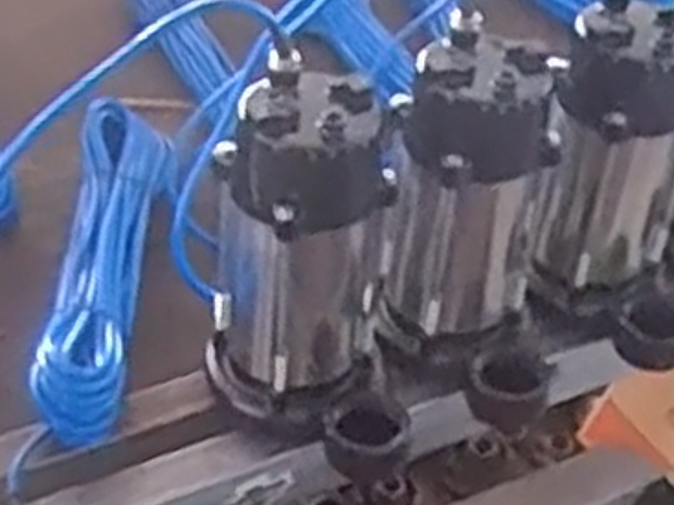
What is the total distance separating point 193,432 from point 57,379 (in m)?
0.103

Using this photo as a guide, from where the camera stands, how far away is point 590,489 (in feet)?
2.948

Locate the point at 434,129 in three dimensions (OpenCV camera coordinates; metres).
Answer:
(0.061, -0.077, 0.833)

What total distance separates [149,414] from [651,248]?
0.387 metres

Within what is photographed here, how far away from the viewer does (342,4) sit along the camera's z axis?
1197 mm

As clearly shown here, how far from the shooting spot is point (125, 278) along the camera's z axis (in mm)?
965

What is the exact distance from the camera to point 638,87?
885mm

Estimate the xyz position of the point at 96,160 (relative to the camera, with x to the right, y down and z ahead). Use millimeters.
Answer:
(-193, -74, 1053)

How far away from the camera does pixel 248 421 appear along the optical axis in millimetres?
879

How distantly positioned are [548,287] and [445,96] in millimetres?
227

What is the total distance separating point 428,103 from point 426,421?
0.754 feet

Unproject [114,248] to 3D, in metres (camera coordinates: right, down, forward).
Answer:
(-0.166, -0.003, 0.980)

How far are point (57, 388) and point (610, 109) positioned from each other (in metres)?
0.409

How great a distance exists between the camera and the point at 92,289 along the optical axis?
0.939m

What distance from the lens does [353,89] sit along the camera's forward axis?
80.5cm

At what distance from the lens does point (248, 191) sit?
80.7 centimetres

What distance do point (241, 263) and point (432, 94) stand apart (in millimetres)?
163

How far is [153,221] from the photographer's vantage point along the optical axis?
1035 mm
